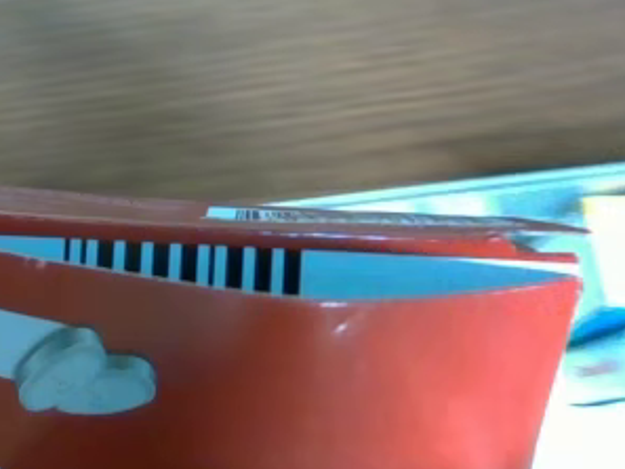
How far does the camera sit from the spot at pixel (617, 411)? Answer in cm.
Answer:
around 25.9 cm
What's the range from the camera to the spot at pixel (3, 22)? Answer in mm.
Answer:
around 324 mm
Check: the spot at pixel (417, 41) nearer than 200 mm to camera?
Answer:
no
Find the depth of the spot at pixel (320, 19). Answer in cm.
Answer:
around 36.4 cm
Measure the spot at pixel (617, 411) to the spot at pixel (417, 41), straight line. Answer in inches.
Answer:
around 8.0 in
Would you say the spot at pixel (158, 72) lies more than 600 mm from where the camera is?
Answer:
no
